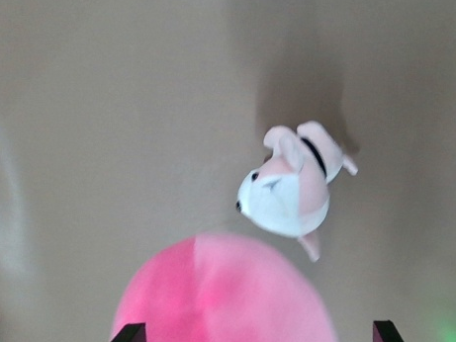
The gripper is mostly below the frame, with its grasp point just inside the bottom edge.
To line the hand up with the puppy plush located at 284,196, how far left or right, and how far up or down? I need it in cm.
Answer: 1.2 cm right and 1.8 cm up
distance from camera to the puppy plush located at 284,196?
A: 11.5 cm
B: 88.0 cm
C: 22.7 cm
D: 44.7 cm
Answer: D
